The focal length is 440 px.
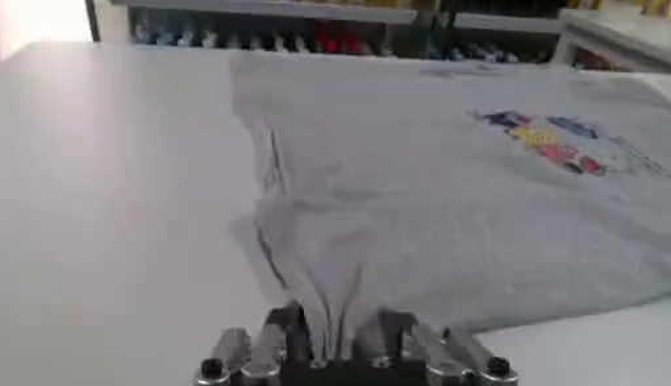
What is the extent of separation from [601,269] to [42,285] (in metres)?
0.345

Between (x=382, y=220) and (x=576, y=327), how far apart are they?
13.4 centimetres

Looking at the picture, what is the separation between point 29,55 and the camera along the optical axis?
0.486 metres

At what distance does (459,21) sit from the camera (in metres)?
1.359

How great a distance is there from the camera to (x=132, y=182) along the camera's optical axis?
31.4 cm

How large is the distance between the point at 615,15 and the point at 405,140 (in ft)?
3.582

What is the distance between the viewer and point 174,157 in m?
0.351

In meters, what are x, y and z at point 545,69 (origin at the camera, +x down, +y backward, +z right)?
(-0.183, -0.668, 0.312)

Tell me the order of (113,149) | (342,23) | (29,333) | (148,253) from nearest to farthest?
1. (29,333)
2. (148,253)
3. (113,149)
4. (342,23)

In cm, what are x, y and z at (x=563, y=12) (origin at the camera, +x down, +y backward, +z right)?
(-50.7, -127.5, 64.3)

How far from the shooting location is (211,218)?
0.962 feet

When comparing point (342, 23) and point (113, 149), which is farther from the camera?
point (342, 23)

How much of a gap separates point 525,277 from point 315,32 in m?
1.295

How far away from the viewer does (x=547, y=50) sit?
5.373 feet

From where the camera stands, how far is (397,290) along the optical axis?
249 millimetres

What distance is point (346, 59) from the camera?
59.1 centimetres

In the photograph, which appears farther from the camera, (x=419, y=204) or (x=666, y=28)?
(x=666, y=28)

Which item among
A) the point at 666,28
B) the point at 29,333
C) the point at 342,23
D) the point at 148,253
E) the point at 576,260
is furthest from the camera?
the point at 342,23

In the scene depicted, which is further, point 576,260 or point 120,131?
point 120,131

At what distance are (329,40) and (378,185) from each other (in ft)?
3.708

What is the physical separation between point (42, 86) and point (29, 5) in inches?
63.20

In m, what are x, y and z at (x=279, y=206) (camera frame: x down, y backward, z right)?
(0.010, -0.306, -0.040)

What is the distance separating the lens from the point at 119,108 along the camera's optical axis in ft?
1.338
